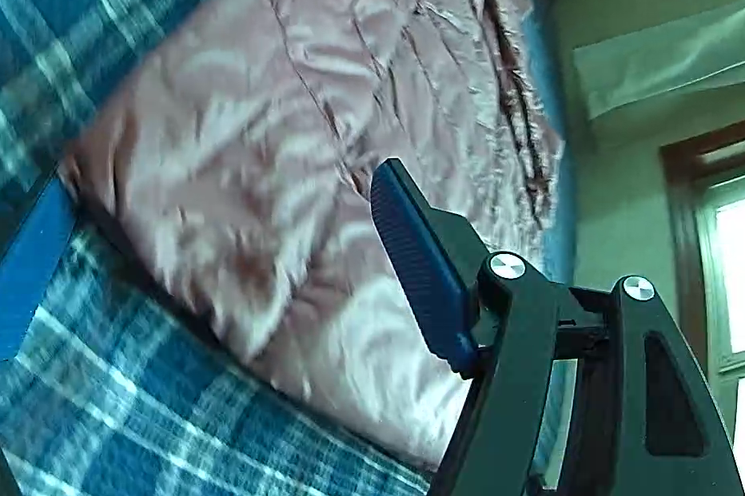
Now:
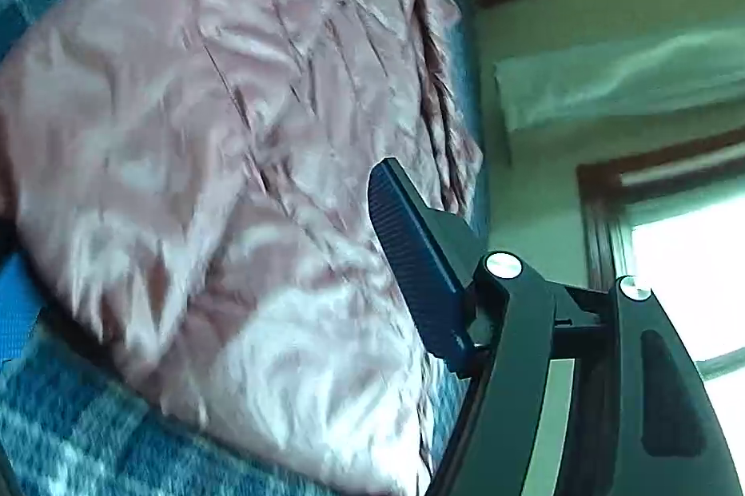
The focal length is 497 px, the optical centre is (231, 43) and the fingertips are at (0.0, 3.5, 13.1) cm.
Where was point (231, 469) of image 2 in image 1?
[331, 444]
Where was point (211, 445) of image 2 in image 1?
[314, 421]
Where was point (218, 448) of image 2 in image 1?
[320, 424]
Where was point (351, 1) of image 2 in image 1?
[424, 10]
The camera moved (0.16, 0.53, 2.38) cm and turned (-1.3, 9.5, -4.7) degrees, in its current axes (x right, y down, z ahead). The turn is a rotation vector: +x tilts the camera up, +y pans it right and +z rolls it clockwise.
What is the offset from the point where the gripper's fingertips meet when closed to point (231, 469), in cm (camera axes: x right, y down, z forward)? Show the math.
Same point in image 1: (331, 444)
Lens distortion: too large to triangulate
Depth by eye ≈ 14.9 cm
Right of the camera ≈ 0.0 cm
Down from the camera ≈ 17.7 cm
From the fingertips = (right, down, depth) - fingertips = (0.0, 17.7, 14.9) - (0.0, 3.5, 13.1) = (0.0, 14.2, 1.8) cm
Between the fingers? no
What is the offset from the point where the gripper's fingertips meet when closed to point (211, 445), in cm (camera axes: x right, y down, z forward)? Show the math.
Same point in image 1: (314, 421)
Lens distortion: too large to triangulate
Depth by eye ≈ 14.5 cm
Right of the camera ≈ -0.8 cm
Down from the camera ≈ 15.6 cm
From the fingertips = (right, down, depth) - fingertips = (-0.8, 15.6, 14.5) - (0.0, 3.5, 13.1) = (-0.8, 12.1, 1.4) cm
Between the fingers? no
